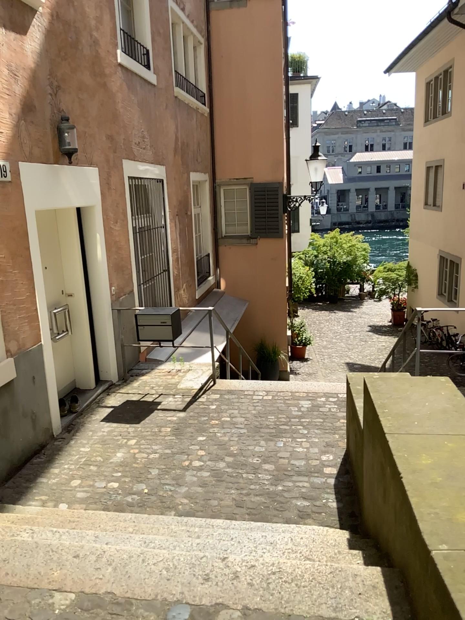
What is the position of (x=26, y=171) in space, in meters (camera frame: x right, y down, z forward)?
(-1.80, -1.19, 4.49)

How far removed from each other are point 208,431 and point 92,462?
1.08 meters

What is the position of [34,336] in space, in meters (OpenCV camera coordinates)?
(-1.65, 0.24, 4.27)

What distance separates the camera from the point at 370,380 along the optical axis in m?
3.05

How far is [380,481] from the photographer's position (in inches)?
95.9

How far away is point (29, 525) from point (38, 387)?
78.0 inches

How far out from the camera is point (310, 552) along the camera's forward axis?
7.56ft

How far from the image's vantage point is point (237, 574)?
2.07 meters

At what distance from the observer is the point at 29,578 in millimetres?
2074

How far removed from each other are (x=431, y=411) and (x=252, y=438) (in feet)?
7.36

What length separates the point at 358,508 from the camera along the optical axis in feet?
11.3

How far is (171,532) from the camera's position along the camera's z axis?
2.56 m

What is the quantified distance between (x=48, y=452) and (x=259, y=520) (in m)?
2.04

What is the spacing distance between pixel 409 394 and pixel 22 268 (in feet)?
10.1

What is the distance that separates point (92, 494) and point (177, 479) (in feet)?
2.04

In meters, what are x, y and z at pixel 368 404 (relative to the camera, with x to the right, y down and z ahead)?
(0.75, 0.53, 2.86)

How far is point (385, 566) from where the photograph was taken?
2.22 m

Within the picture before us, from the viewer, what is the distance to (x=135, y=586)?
2.00 meters
